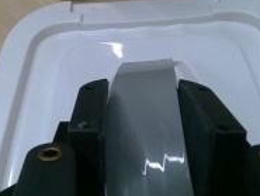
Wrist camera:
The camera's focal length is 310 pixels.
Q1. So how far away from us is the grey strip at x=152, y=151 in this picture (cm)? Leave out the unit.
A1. 8.2

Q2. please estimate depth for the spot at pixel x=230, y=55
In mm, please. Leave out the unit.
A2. 188

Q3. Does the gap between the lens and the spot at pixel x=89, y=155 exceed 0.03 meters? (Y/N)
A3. Y

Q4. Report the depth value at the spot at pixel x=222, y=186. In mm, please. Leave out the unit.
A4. 76

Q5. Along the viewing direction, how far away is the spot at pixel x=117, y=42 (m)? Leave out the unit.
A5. 0.191

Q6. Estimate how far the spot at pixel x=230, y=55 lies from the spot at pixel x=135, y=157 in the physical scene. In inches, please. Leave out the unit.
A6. 5.0

